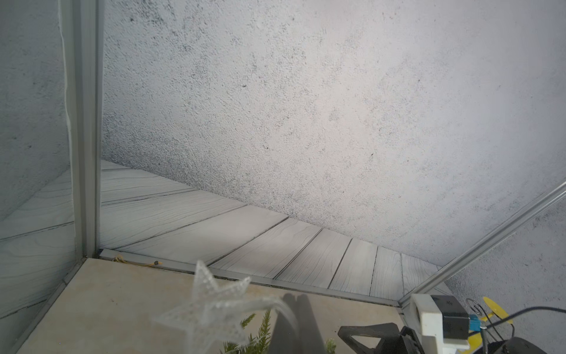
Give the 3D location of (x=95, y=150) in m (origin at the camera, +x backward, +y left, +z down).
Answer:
(-0.332, 0.327, -0.059)

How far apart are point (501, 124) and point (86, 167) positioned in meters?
0.877

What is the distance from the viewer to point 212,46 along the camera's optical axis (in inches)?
12.24

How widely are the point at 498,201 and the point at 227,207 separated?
2.754ft

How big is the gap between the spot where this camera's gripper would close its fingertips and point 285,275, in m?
0.634

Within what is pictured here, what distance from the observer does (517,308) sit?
64.3cm

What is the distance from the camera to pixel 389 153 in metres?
0.480

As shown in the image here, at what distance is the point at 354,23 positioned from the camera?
324 millimetres

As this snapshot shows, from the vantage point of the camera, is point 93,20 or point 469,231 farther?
point 469,231

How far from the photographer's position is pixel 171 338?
436mm

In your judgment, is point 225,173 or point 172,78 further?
point 225,173

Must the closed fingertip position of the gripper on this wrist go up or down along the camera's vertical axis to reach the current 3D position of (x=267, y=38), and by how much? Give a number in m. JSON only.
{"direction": "up", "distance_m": 0.276}

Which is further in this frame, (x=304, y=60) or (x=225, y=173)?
(x=225, y=173)

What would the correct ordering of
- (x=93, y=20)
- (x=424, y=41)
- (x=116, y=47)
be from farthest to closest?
(x=424, y=41) → (x=116, y=47) → (x=93, y=20)

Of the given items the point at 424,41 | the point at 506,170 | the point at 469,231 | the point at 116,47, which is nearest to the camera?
the point at 116,47

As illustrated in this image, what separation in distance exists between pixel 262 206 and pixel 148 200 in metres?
0.255

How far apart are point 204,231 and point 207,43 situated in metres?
0.390

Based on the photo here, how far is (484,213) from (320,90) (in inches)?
27.94

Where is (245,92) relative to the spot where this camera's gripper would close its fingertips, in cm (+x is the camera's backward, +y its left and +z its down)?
(-26.3, 8.0, -21.2)

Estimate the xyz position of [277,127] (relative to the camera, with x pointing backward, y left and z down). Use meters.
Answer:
(-0.405, 0.025, -0.114)

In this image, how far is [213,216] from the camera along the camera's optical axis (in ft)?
1.633

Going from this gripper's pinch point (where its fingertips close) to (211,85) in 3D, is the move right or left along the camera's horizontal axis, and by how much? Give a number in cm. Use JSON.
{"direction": "left", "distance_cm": 13.5}

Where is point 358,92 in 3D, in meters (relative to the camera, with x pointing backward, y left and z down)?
(-0.389, -0.136, -0.175)

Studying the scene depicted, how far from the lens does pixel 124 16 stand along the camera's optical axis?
0.272 m

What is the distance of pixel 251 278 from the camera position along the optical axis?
63.9 centimetres

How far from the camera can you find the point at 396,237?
67.7 centimetres

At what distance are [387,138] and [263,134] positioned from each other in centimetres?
28.5
